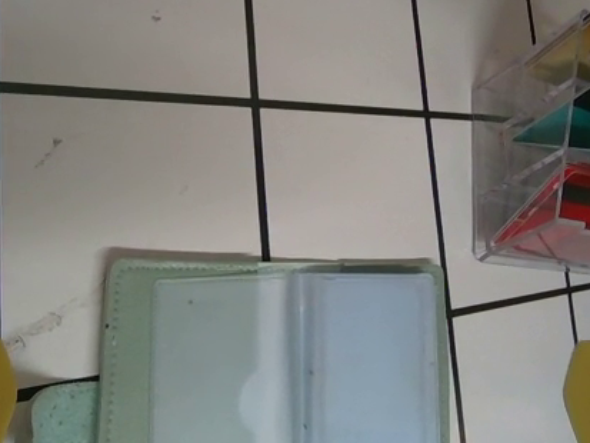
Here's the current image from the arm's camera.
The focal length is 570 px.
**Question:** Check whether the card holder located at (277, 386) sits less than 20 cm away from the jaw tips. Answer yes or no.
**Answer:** Yes.

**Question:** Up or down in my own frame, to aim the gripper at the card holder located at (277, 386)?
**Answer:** Down.

